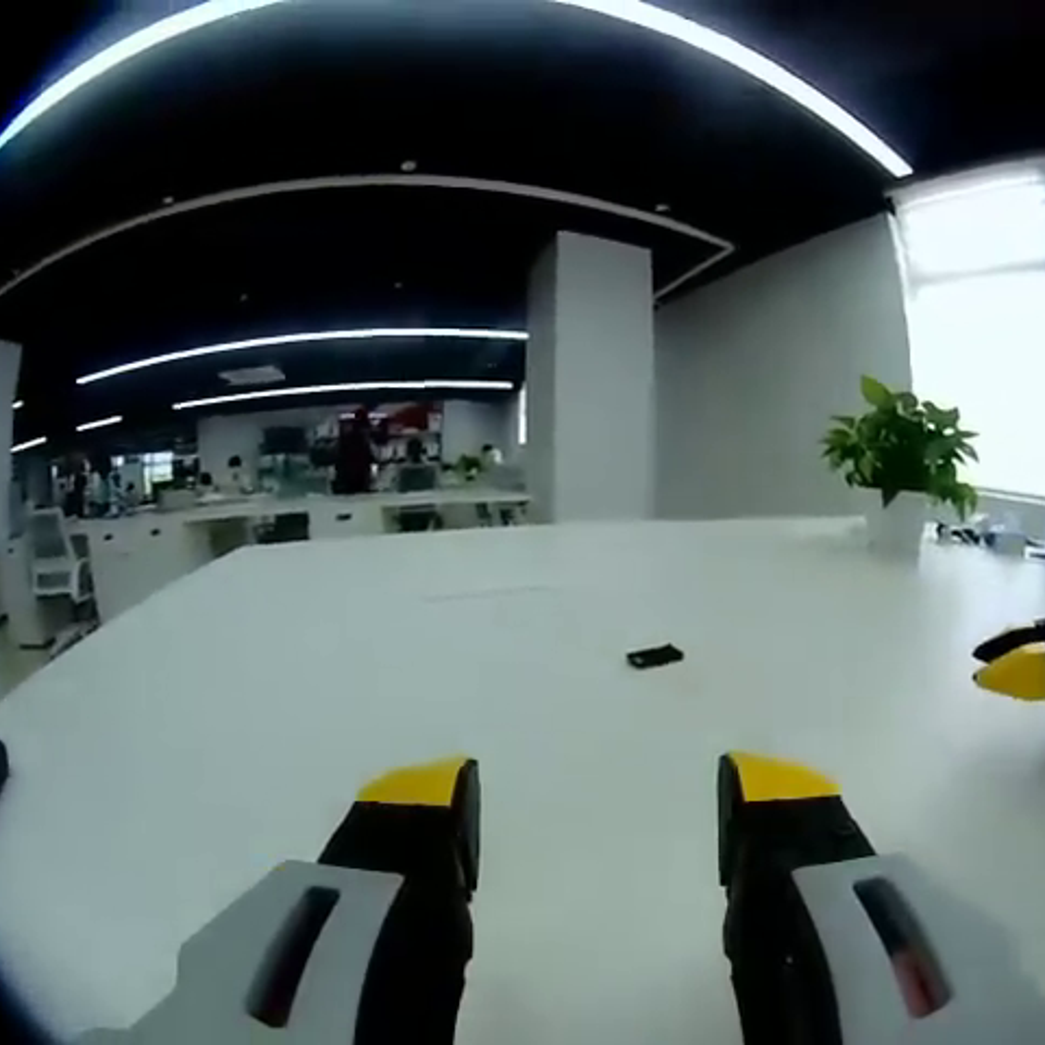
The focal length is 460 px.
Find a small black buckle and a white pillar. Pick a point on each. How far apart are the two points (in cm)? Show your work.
Small black buckle: at (654, 656), depth ≈ 32.2 cm
White pillar: at (588, 373), depth ≈ 280.6 cm
Offset in the image plane ≈ 116.0 cm
Depth offset = 280.6 - 32.2 = 248.4 cm
Straight-line distance = sqrt(offset in the image plane^2 + depth offset^2) = sqrt(116.0^2 + 248.4^2) = 274.2 cm
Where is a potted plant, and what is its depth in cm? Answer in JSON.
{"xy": [904, 453], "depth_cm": 71.8}
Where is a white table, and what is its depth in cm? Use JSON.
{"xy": [519, 652], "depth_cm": 32.6}
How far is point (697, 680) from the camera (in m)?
0.28
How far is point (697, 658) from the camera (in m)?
0.32
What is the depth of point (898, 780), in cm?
15.9
